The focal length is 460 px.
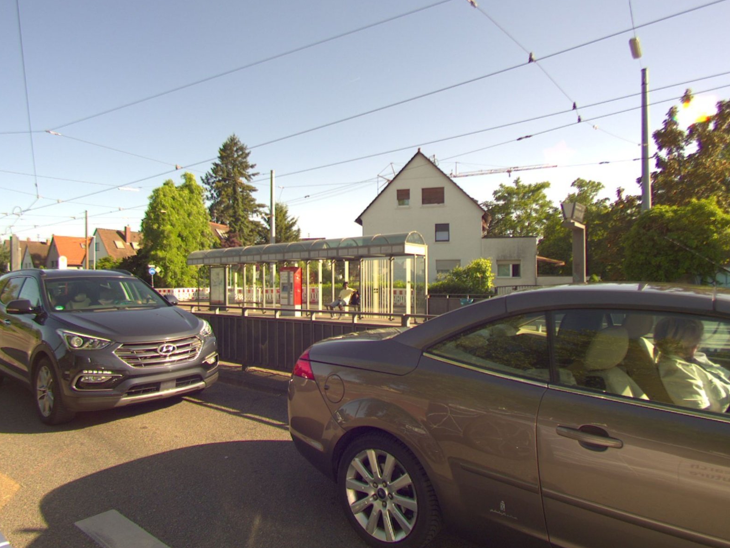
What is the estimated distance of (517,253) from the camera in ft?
115

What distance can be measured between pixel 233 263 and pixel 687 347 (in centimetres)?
1877

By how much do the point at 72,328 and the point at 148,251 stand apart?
43.0 meters

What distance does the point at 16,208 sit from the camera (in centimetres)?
2315

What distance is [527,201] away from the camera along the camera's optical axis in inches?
2171

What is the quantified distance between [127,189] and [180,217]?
1041cm

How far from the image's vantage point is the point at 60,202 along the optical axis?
20333 mm

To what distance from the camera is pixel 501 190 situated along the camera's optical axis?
57.7 meters

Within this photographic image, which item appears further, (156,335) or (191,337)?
(191,337)

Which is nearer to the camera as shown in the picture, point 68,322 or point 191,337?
point 68,322

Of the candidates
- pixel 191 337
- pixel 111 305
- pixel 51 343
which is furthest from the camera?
pixel 111 305

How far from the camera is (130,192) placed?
116 feet

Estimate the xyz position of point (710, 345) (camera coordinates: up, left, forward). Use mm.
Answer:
(-369, -1834, 2622)

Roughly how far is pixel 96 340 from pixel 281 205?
201 feet

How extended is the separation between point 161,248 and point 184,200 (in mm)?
5793

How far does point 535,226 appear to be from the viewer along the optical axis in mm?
60109

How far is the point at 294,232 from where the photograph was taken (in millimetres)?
66110

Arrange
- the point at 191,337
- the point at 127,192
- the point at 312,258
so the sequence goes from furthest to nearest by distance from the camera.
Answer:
the point at 127,192, the point at 312,258, the point at 191,337

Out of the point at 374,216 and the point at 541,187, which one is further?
the point at 541,187

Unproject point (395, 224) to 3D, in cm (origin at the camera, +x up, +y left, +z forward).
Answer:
(380, -236, 3705)

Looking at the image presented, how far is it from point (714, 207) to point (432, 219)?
19280 mm

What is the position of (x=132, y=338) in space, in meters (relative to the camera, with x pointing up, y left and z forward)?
(-0.64, 2.40, 4.59)

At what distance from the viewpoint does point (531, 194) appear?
54716 millimetres
